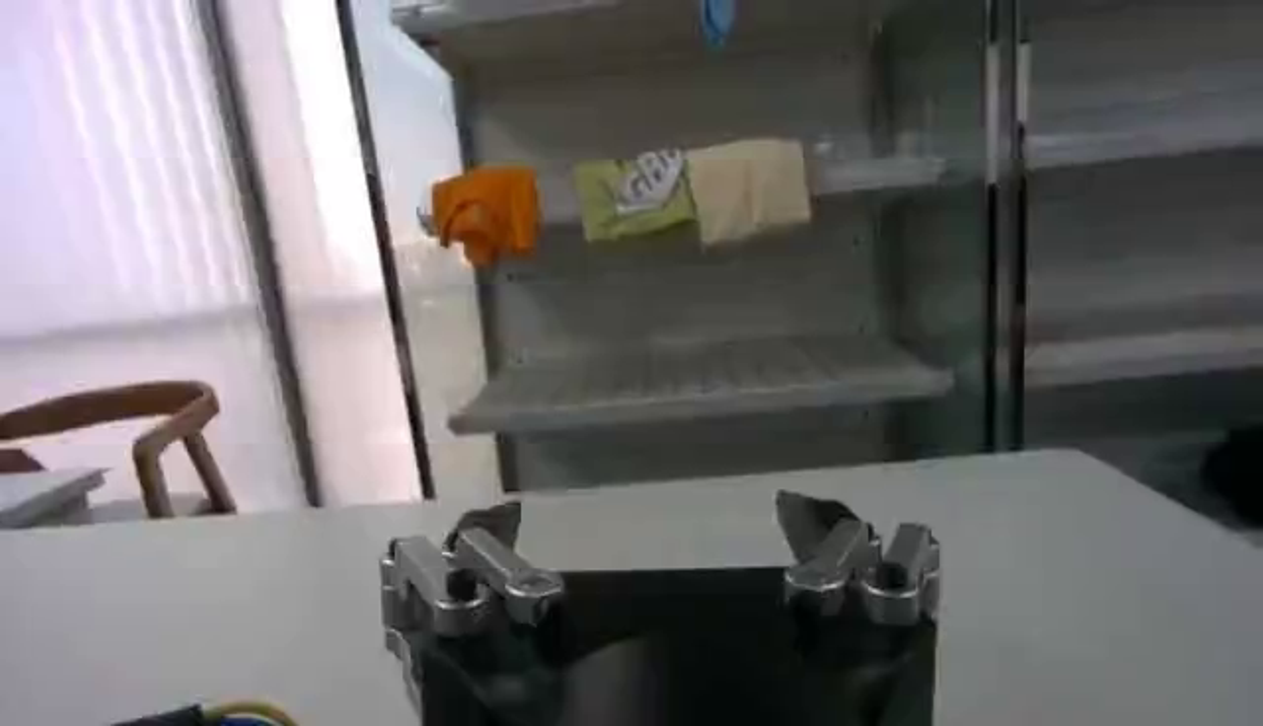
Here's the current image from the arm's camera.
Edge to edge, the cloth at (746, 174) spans 0.19 meters.
